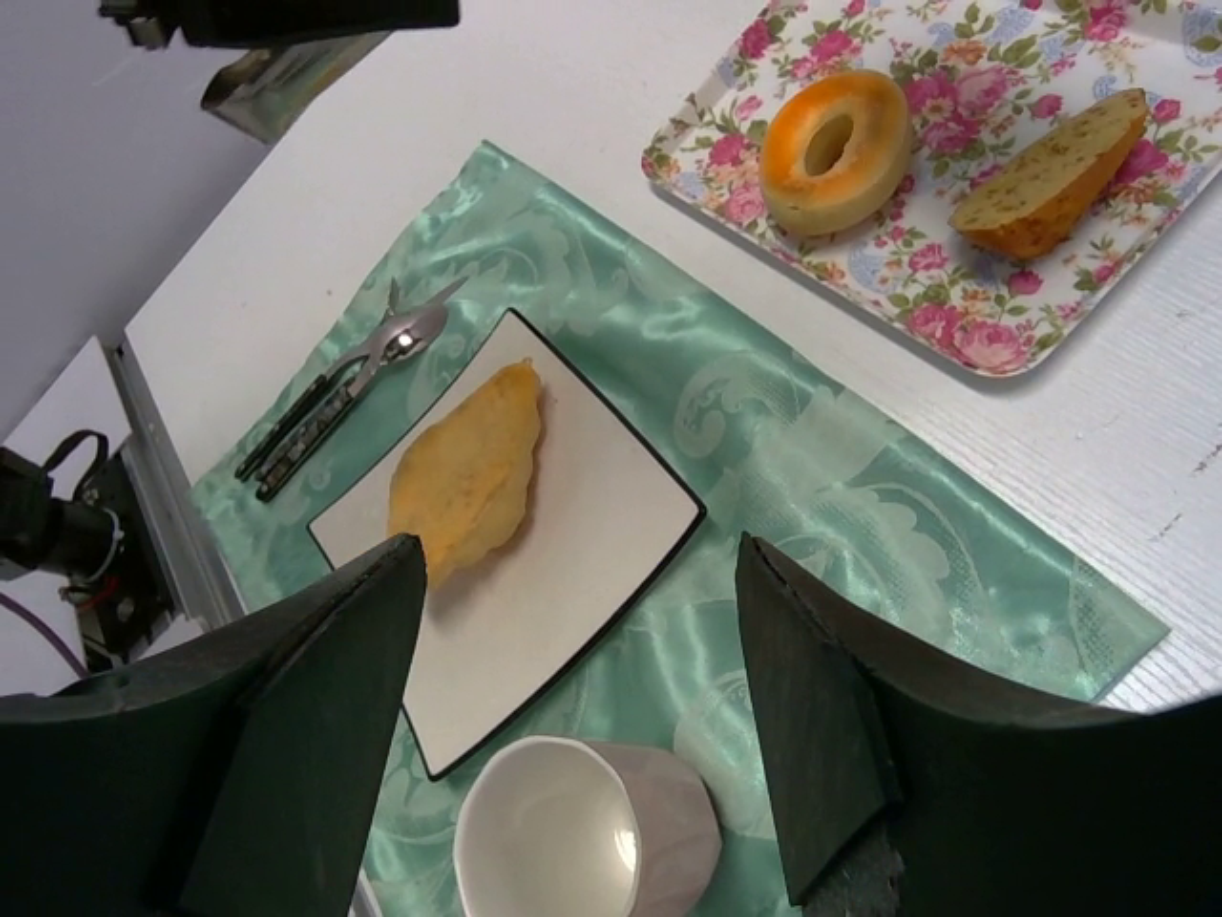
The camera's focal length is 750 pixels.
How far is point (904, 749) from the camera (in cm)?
7.1
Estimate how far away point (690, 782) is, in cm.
33.7
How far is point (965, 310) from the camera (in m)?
0.383
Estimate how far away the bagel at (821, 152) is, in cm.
40.8
